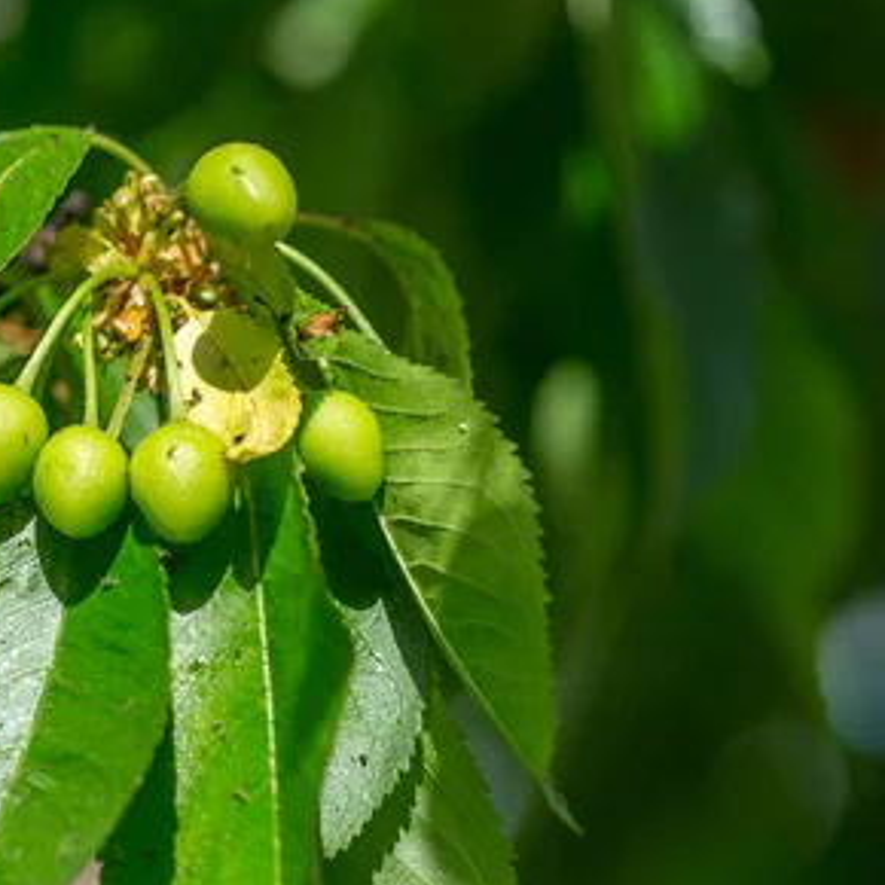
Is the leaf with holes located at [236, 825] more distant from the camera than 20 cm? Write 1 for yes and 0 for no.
1
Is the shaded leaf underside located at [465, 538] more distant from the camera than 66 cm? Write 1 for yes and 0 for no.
0
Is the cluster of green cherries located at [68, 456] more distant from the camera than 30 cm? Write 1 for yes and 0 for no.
1
